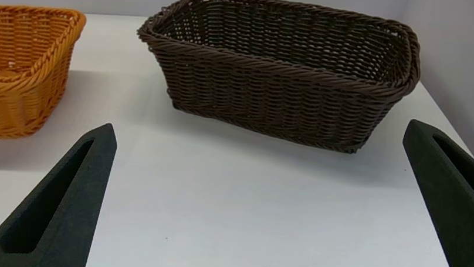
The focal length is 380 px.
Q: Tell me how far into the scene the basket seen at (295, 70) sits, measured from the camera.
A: 344 mm
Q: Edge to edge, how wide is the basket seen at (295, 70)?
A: 254 mm
